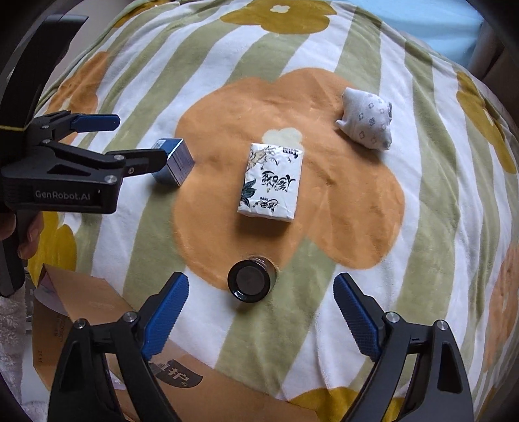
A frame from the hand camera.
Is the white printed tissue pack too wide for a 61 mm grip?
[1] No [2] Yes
1
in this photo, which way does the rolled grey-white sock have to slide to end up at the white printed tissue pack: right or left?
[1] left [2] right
1
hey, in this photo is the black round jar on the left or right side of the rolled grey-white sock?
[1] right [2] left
2
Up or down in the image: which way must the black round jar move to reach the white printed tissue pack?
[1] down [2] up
2
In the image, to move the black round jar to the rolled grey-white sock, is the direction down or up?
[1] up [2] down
1
